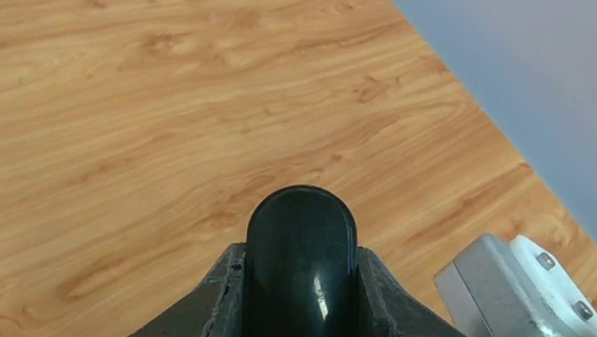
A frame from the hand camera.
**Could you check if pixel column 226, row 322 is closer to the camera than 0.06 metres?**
no

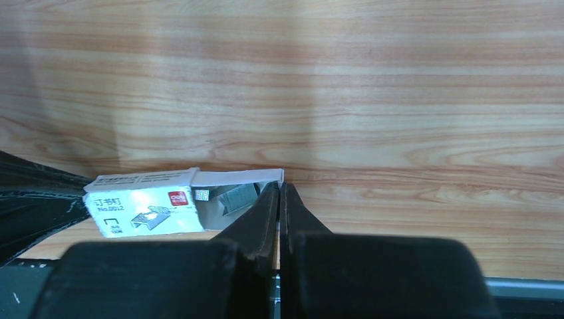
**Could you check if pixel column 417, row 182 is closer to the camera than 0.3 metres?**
yes

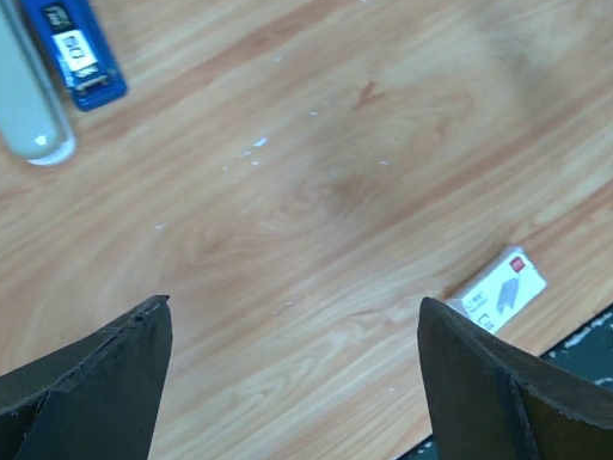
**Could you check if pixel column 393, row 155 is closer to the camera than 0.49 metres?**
yes

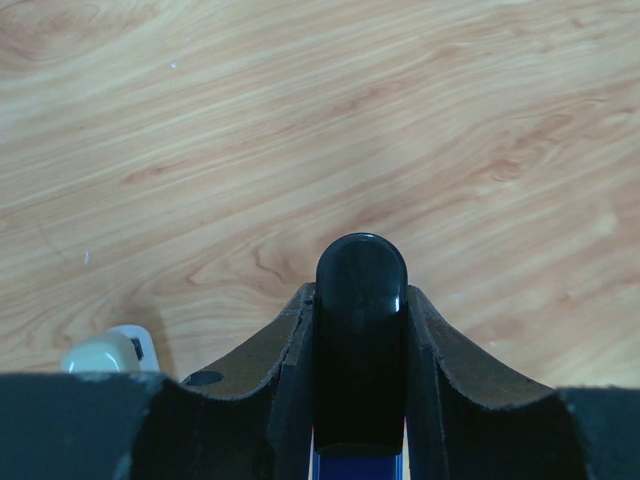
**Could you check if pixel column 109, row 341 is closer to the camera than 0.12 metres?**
no

